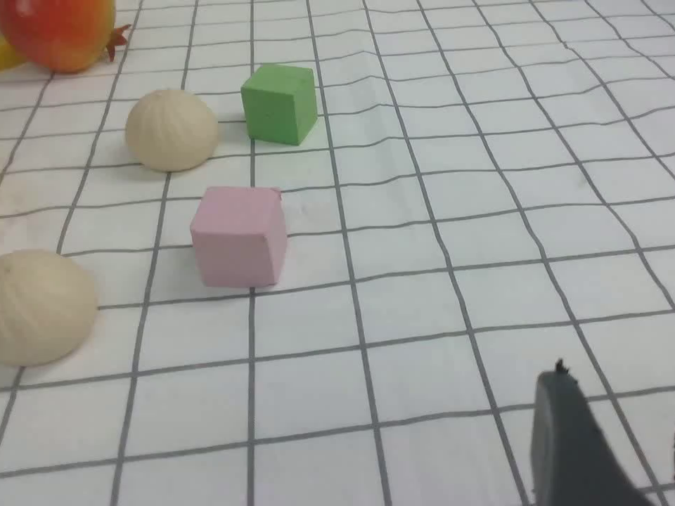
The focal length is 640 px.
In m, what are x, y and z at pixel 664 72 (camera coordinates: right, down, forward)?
(0.228, -0.127, 0.437)

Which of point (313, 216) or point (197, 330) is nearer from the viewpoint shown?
point (197, 330)

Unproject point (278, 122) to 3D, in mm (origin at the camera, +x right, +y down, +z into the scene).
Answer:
(-35, -79, 391)

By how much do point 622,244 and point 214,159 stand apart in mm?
236

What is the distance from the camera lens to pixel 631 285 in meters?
0.292

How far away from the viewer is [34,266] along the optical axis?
0.269m

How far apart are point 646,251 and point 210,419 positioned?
0.220 m

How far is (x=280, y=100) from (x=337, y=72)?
99 mm

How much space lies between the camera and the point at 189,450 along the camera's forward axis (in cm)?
24.7

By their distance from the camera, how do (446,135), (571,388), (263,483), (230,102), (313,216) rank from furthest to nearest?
(230,102) → (446,135) → (313,216) → (263,483) → (571,388)

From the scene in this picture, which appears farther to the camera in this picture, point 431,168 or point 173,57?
point 173,57

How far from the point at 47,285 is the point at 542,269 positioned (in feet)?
0.720

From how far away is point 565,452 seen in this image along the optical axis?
86 millimetres

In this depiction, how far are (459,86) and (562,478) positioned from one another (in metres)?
0.390

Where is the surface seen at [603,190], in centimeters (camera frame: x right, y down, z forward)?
(14.7, -3.4, 34.6)

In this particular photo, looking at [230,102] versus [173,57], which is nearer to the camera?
[230,102]

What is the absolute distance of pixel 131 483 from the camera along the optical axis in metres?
0.239

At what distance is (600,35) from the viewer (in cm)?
48.6

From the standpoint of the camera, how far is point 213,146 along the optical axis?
38.7 centimetres

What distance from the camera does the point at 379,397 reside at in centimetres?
25.7

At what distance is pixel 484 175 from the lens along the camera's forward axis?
14.31 inches

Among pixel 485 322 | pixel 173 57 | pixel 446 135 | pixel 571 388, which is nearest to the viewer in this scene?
pixel 571 388

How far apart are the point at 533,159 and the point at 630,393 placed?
6.53 inches
